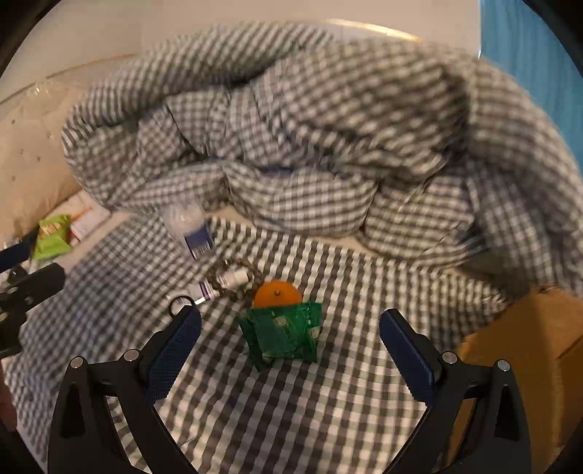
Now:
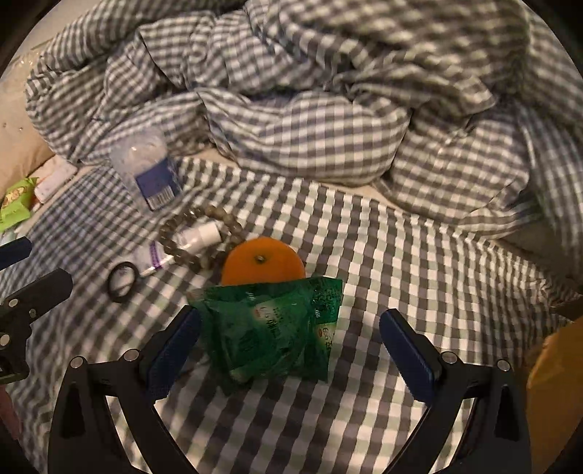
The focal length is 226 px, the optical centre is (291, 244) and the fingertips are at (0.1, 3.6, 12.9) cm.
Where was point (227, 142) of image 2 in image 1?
[244, 206]
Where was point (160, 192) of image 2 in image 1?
[200, 246]
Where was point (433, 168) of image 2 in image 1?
[394, 222]
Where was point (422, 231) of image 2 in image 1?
[384, 269]
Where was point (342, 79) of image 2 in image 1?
[327, 162]
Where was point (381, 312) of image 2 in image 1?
[351, 323]
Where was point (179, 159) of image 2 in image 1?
[208, 218]
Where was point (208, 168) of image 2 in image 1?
[232, 227]
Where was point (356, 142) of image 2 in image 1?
[337, 209]
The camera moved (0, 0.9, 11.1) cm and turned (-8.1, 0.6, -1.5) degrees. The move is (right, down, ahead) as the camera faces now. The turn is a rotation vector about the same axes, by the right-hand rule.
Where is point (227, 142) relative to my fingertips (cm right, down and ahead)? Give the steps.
Same point in image 1: (244, 206)
Lens distortion: too large to triangulate
Depth by eye: about 25.6 cm
Right of the camera: about -8.1 cm
Down from the camera: about -12.8 cm
Offset = (right, down, depth) - fingertips = (-8.1, -12.8, 25.6) - (0.1, 3.6, 12.9) = (-8.2, -16.4, 12.7) cm
Between the fingers? no
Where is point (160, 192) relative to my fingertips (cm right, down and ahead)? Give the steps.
Same point in image 1: (200, 246)
Lens distortion: too large to triangulate
Depth by eye: about 19.9 cm
Right of the camera: about -13.5 cm
Down from the camera: about -5.4 cm
Offset = (right, down, depth) - fingertips = (-13.5, -5.4, 19.9) - (0.1, 3.6, 12.9) = (-13.6, -9.0, 7.0) cm
Between the fingers? no
